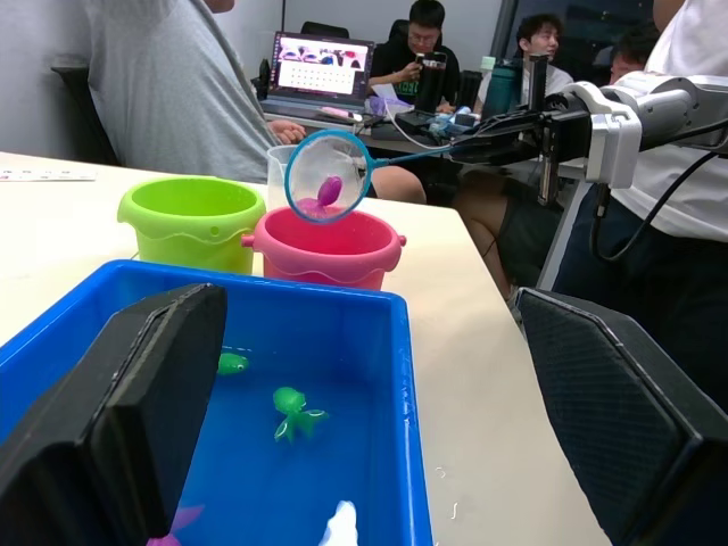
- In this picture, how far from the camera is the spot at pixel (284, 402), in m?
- 0.274 m
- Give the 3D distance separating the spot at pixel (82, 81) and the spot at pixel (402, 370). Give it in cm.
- 97.4 cm
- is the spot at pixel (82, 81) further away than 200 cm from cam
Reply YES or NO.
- NO
